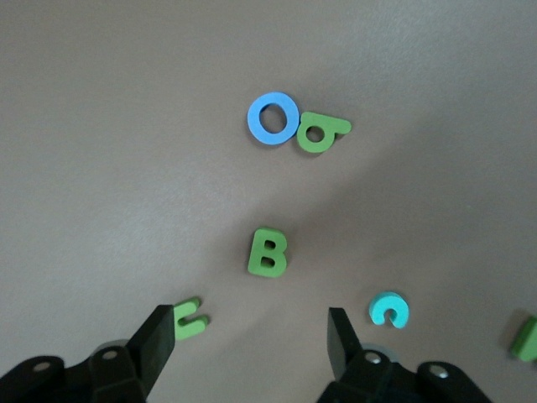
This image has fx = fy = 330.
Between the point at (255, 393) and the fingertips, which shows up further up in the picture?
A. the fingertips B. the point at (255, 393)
A. the fingertips
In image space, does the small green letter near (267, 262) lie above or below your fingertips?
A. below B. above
B. above
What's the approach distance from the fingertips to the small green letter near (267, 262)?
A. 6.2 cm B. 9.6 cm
A. 6.2 cm
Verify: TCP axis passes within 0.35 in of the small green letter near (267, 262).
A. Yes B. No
B. No
